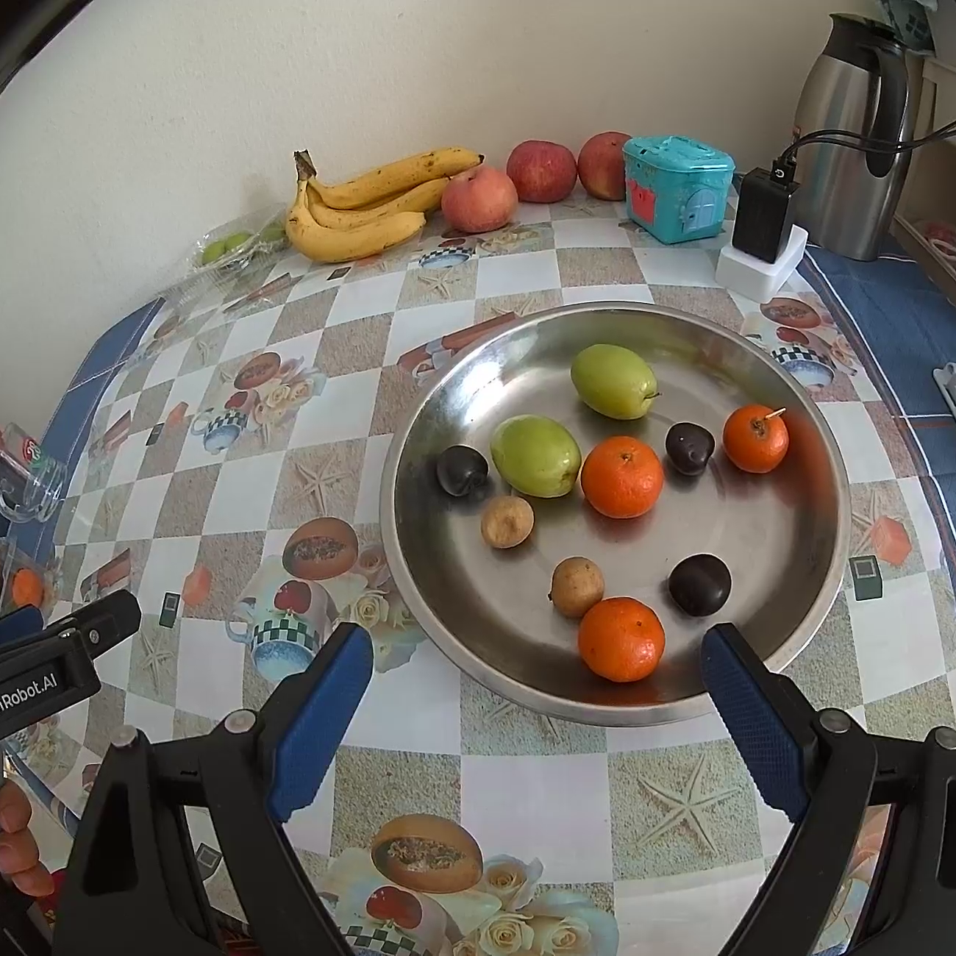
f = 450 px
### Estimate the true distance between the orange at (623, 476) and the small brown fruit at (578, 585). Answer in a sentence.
The estimated distance from the small brown fruit at (578, 585) to the orange at (623, 476) is 5.3 cm.

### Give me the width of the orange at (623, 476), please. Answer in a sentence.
A grasp on the orange at (623, 476) requires a jaw opening of about 3.9 cm.

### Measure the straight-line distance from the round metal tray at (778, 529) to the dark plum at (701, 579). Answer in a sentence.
distance from the round metal tray at (778, 529) to the dark plum at (701, 579) is roughly 6.2 cm

